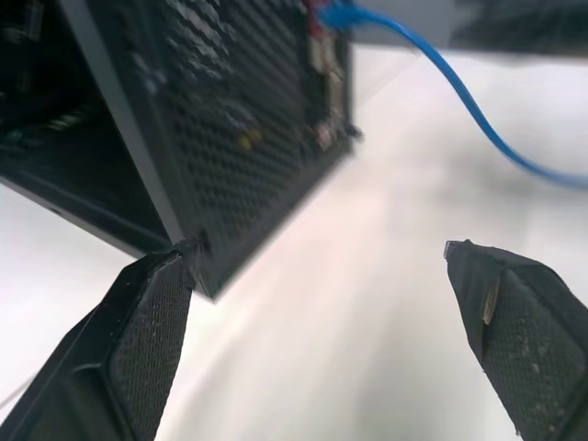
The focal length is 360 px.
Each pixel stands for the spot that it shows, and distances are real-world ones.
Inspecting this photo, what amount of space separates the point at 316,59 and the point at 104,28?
146 mm

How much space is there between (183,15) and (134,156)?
64 millimetres

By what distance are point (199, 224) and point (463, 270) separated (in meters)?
0.14

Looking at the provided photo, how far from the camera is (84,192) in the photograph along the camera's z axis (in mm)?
339

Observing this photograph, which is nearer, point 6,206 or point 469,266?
point 469,266

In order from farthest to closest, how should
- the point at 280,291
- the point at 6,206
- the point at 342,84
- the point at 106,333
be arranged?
the point at 6,206 → the point at 342,84 → the point at 280,291 → the point at 106,333

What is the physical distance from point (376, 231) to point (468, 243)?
0.543ft

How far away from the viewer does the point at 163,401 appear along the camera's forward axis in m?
0.07

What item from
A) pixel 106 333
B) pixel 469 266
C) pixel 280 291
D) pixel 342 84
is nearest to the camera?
pixel 106 333

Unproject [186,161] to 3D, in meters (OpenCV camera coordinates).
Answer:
(-0.052, -0.030, 0.176)

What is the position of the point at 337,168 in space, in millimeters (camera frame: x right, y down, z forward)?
(38, -47, 319)

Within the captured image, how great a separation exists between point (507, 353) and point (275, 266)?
180mm

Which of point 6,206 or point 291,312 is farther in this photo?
point 6,206

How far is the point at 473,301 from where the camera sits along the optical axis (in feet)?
0.27

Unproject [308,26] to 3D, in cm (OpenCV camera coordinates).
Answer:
(0.9, -12.1, 22.2)

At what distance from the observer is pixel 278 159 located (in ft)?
0.79

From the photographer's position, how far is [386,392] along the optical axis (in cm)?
16.7

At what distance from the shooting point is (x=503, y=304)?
0.07m

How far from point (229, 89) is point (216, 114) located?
15 millimetres

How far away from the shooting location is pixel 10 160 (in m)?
0.40

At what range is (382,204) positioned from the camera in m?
0.28

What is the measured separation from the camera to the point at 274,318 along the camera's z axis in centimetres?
21.2

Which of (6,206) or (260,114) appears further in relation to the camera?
(6,206)
